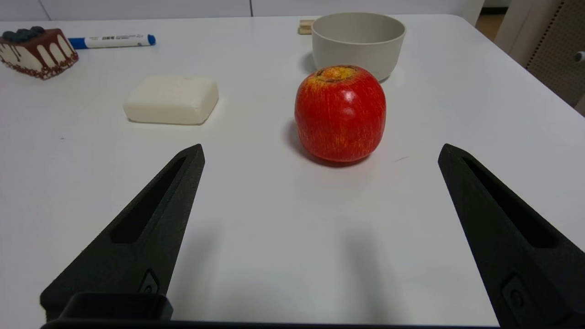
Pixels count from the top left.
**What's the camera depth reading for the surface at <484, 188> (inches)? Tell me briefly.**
About 3.8 inches.

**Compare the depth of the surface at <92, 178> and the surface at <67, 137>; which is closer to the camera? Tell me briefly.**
Looks like the surface at <92, 178>.

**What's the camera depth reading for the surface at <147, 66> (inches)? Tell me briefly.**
Looks like 16.9 inches.

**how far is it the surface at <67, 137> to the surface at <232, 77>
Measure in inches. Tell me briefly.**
~7.8 inches

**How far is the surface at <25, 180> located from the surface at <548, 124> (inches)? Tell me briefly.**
Roughly 19.5 inches in a straight line.

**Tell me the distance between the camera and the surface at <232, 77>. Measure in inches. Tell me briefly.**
15.5 inches.

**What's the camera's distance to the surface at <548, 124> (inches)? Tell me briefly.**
Close to 12.0 inches.

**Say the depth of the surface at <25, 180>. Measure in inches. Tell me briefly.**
The depth is 9.8 inches.

